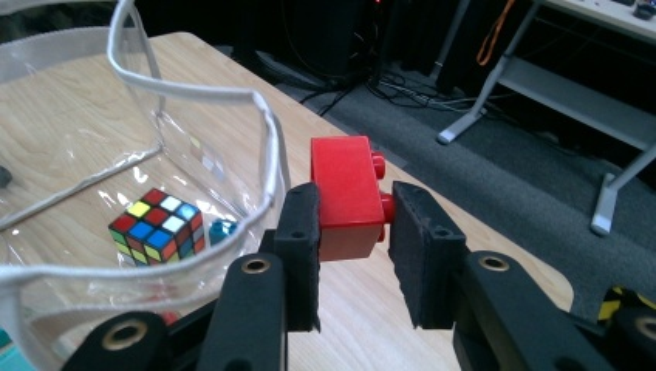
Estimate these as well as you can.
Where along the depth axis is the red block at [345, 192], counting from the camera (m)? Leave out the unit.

0.11

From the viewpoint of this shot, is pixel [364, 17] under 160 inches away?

Yes.

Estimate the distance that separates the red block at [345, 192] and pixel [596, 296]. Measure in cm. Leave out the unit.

154

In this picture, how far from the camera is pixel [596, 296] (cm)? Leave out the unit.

122

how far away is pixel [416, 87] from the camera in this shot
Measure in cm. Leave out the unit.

207

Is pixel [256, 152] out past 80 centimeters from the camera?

No.

